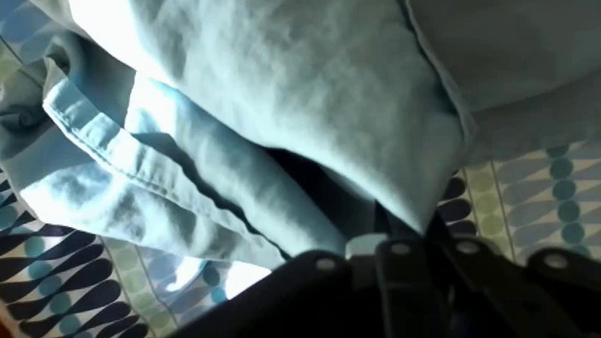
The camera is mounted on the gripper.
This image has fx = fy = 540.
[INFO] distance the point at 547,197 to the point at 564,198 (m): 0.013
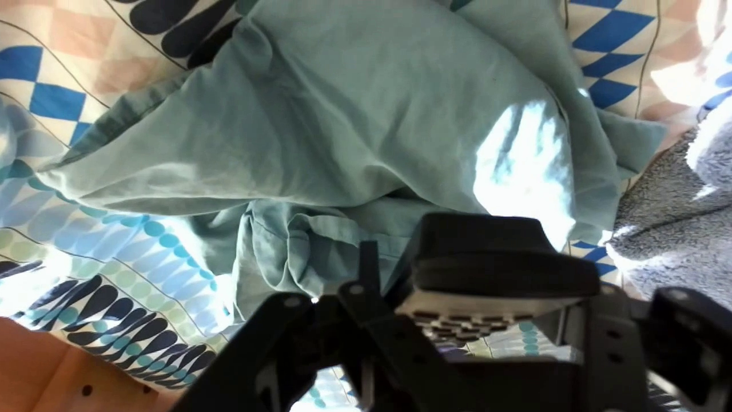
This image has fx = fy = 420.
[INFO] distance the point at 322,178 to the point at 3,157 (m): 0.179
